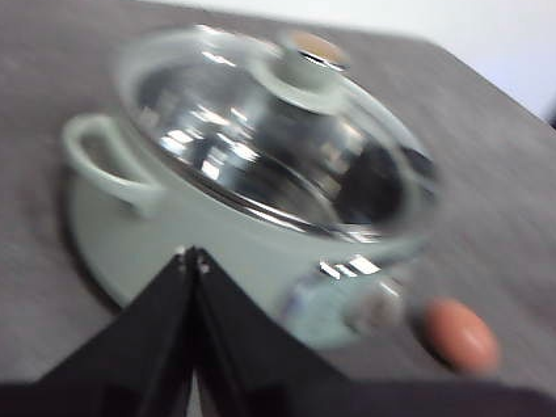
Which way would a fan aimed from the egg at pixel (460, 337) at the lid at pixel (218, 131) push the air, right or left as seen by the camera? left
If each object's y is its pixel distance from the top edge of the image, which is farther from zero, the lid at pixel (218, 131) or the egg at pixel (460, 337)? the egg
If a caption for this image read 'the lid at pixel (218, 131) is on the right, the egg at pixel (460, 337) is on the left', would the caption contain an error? yes
